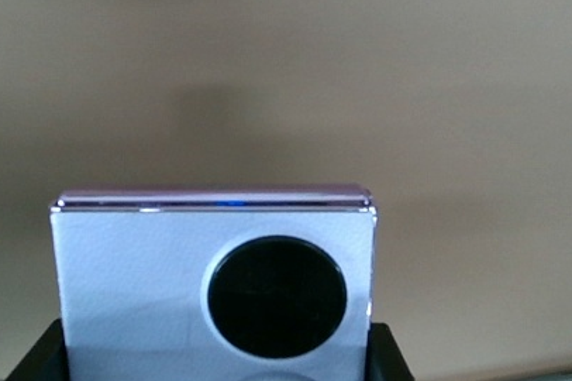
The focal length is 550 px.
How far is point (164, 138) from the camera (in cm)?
25.7
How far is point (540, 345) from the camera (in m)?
0.39
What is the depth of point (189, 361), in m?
0.13
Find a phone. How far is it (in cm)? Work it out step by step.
Pixel: (214, 306)
Opposite edges: (64, 325), (368, 325)
Span in the image = 368 - 64 = 304 px
Actual span ≈ 7.4 cm
Depth = focal length * actual span / span in the image = 550 * 7.4 / 304 = 13.4 cm
